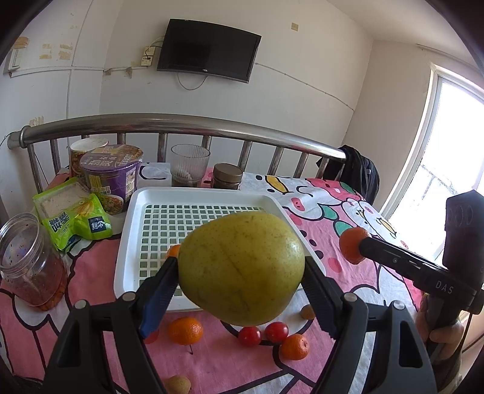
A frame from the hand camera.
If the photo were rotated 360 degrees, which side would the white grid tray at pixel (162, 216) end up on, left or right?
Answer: left
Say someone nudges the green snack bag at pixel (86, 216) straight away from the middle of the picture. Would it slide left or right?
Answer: left
